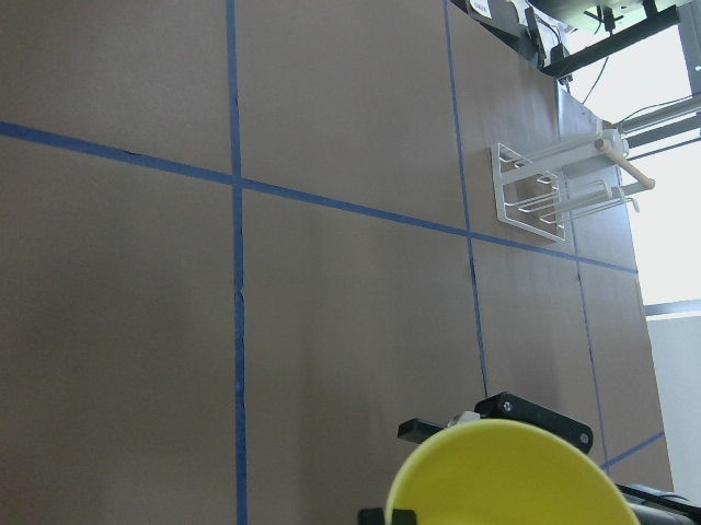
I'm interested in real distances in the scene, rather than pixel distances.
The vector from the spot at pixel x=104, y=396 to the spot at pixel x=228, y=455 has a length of 4.4in.
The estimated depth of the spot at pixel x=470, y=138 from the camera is 31.5in.
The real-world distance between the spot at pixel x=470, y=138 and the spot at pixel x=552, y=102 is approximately 16.0in.
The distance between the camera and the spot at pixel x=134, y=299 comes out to 15.1in.
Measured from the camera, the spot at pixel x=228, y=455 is 16.4in away.
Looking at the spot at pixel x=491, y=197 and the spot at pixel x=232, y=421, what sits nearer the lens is the spot at pixel x=232, y=421.
